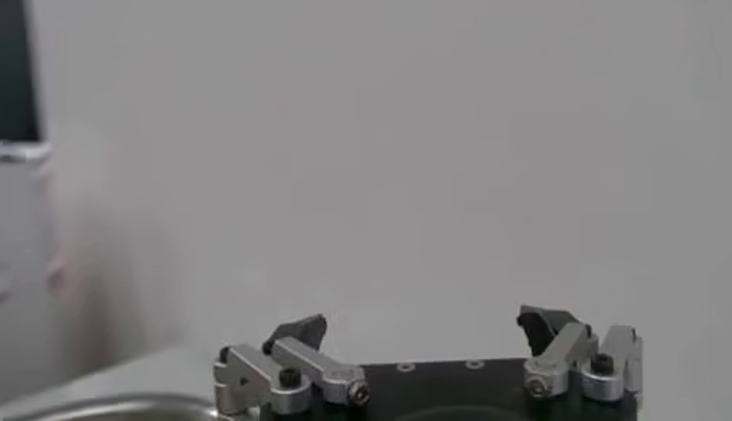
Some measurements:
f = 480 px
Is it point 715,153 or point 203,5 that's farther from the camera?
Point 203,5.
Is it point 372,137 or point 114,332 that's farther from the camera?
Point 114,332.
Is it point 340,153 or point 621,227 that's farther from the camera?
Point 340,153.
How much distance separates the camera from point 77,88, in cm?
Around 93.8 cm.
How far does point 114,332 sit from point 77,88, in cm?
Around 48.8 cm.
